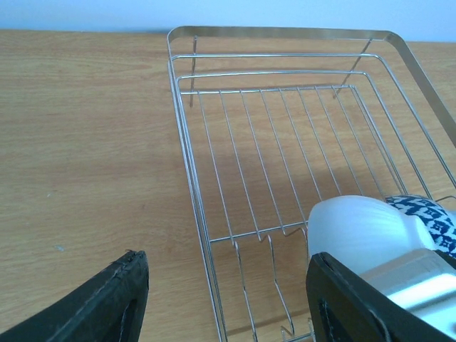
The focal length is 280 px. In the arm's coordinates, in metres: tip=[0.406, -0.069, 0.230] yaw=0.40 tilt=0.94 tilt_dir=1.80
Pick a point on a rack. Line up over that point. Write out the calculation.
Rack: at (306, 125)
Going straight down, the gripper lands at: (181, 294)
Gap right in the picture ≈ 0.164 m
Gap up in the picture ≈ 0.231 m
Picture right, in the arm's axes = (cos(yaw), sin(yaw)) = (cos(0.40), sin(0.40)) = (0.921, 0.389)
Picture up, in the arm's axes = (-sin(yaw), cos(yaw)) = (-0.389, 0.921)
Move = gap right × picture right + gap up × picture up = 0.164 × (0.921, 0.389) + 0.231 × (-0.389, 0.921) = (0.061, 0.277) m
Goal = tip + move = (0.406, -0.069) + (0.061, 0.277) = (0.467, 0.208) m
Distance to move = √(0.061² + 0.277²) = 0.284 m
Lined up already (within 0.02 m)? 0.284 ≥ 0.02, so no
